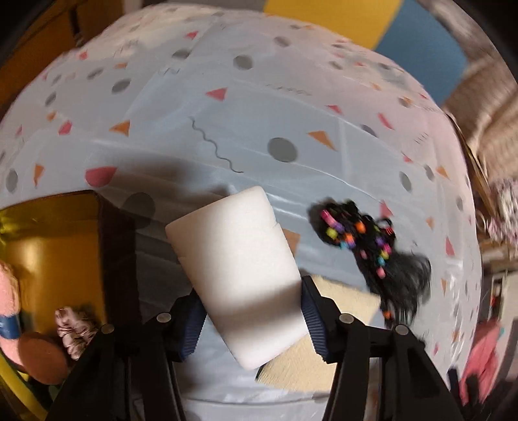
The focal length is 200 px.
how wide the white sponge at pixel (239, 275) is, in centimetres? A rough figure will do. Number only.
5
How much distance separates the camera from the desk at pixel (291, 107), in centimetres? A rough figure will do. Number only.
20
So how far away from us is the white sponge at pixel (239, 275) in this picture, in centimetres? A rough figure will do. Number only.
9
